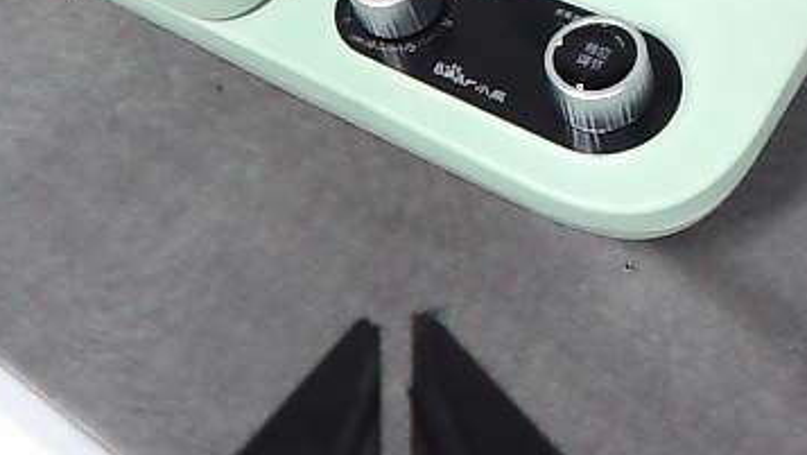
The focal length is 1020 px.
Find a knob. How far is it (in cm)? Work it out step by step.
Pixel: (595, 59)
Endpoints: (583, 21), (618, 127)
Size in the image = √((618 - 583)² + (127 - 21)²) = 112 px
Real size ≈ 3.6 cm
Distance from the camera = focal length × real size / size in the image = 1020 × 3.6 / 112 = 32.8 cm
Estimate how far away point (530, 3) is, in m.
0.362
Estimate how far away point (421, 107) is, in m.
0.354
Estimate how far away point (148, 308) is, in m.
0.406
